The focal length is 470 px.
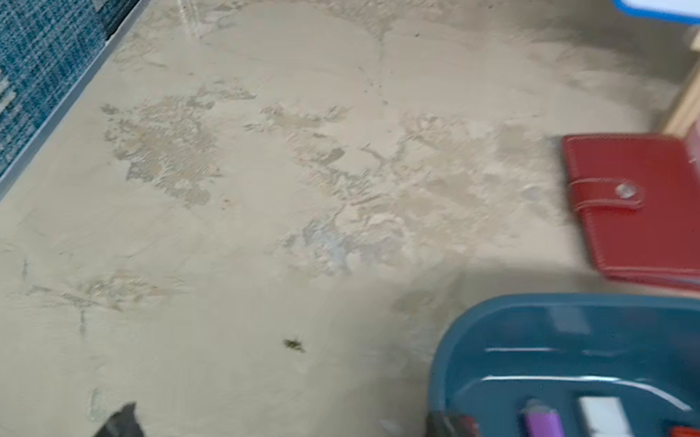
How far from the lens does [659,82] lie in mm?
414

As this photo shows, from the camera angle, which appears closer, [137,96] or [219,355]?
[219,355]

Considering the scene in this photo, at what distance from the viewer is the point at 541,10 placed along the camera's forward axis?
0.467m

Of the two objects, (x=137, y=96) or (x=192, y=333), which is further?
(x=137, y=96)

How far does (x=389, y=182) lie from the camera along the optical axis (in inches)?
13.82

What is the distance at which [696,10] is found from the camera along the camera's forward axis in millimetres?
312

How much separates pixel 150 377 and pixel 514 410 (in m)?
0.202

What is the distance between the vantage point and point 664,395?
0.283 metres

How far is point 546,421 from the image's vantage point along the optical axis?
0.870 feet

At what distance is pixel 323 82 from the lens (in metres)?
0.405

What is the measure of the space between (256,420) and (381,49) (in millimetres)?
311

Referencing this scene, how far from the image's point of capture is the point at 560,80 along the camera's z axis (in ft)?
1.355

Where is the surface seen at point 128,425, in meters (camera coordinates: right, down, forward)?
(-0.043, 0.037, 0.089)

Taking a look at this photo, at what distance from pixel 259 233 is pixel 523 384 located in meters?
0.179

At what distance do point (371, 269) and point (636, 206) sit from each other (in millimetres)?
171

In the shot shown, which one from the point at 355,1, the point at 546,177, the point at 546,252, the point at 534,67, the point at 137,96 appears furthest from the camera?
the point at 355,1

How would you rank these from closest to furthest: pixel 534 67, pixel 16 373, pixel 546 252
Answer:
pixel 16 373, pixel 546 252, pixel 534 67

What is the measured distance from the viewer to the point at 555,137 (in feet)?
1.241

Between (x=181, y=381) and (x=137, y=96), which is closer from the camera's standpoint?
(x=181, y=381)

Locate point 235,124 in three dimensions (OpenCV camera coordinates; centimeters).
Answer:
(-9.7, -7.4, 37.7)

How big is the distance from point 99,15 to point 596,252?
502mm

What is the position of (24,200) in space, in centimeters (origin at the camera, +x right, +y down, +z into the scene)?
(-24.6, -1.2, 32.9)

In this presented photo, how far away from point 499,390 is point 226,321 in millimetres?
160
